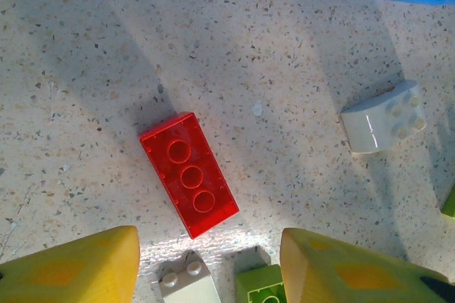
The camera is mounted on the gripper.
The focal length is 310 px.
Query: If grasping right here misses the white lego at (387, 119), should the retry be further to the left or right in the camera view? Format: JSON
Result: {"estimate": "right"}
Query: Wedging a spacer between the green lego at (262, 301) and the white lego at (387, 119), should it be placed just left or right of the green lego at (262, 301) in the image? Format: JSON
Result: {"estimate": "right"}
